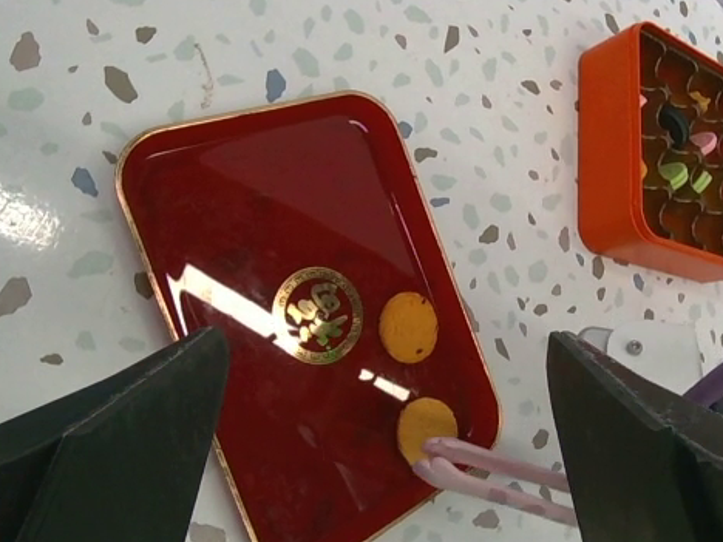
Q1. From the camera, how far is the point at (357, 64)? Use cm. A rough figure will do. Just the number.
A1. 39

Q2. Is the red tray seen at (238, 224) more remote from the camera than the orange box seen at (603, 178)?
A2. nope

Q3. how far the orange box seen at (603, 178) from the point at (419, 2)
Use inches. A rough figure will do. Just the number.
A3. 7

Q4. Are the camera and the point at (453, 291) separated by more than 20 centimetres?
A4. yep

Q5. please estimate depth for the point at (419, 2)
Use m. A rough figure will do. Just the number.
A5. 0.42

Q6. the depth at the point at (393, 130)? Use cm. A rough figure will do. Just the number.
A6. 37

